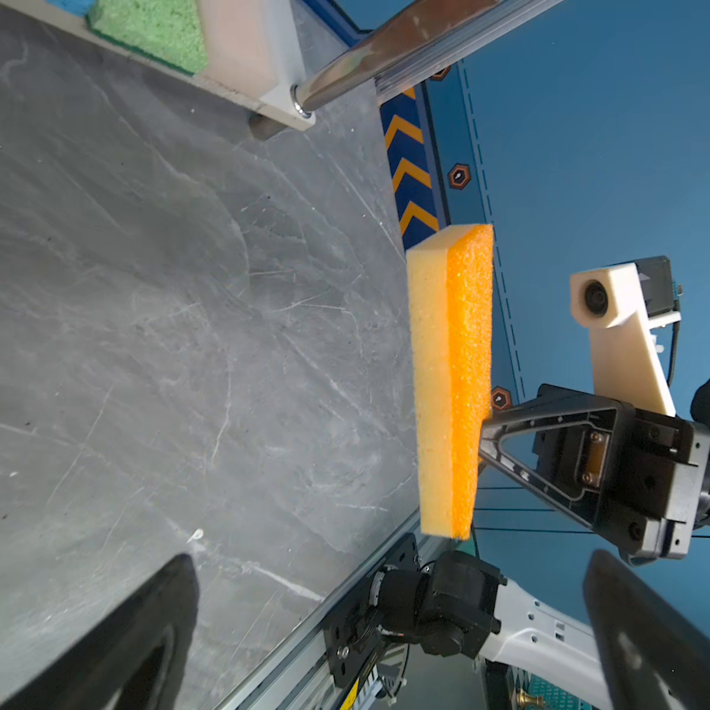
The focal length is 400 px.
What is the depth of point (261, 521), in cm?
36.8
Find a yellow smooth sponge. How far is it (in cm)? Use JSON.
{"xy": [452, 257], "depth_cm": 12.8}
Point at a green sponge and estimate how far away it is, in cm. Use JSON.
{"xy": [156, 28], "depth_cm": 25.9}
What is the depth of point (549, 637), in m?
0.394
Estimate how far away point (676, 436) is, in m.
0.199
